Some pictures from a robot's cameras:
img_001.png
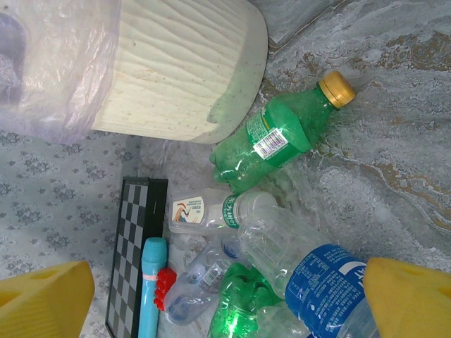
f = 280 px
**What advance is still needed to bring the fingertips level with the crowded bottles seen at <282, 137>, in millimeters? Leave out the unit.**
165

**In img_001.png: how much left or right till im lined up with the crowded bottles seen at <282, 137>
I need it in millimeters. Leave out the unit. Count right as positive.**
49

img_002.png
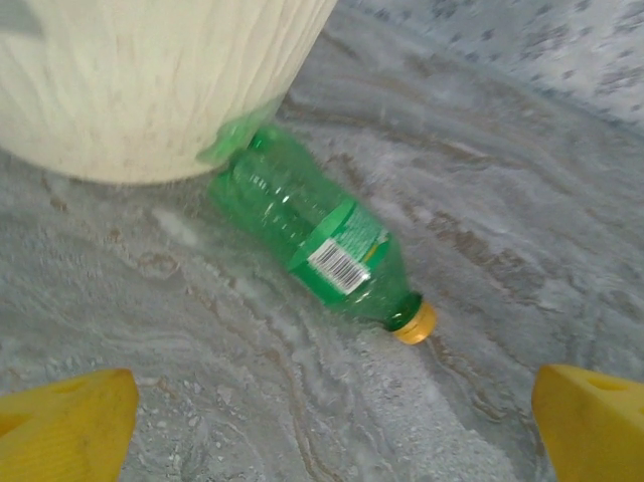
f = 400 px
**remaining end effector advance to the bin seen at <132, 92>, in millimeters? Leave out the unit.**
101

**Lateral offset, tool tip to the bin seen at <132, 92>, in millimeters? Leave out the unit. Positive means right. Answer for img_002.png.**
-82

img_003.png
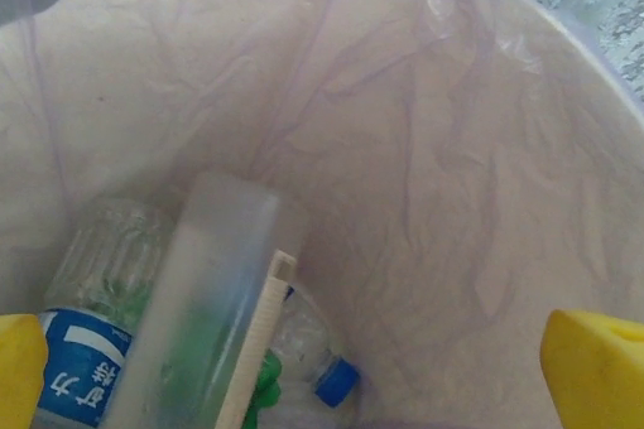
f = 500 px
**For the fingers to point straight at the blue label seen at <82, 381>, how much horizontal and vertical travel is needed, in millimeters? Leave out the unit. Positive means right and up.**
[-100, -130]

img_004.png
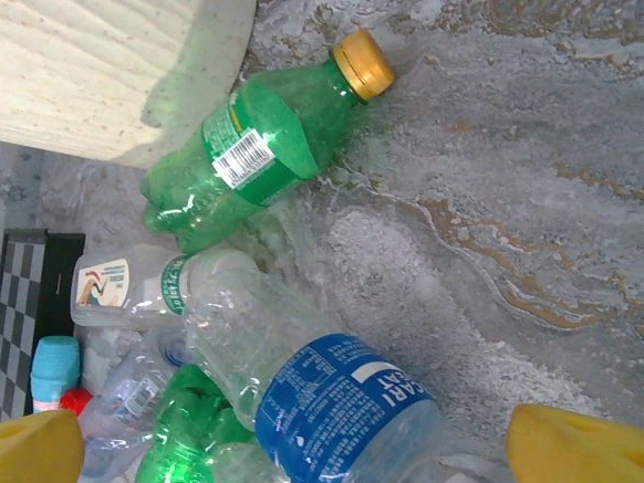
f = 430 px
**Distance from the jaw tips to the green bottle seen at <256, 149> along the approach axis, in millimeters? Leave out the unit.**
146

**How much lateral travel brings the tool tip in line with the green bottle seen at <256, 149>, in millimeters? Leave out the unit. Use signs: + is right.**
-18

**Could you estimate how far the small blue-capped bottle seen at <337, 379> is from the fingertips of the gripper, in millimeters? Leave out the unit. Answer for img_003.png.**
274

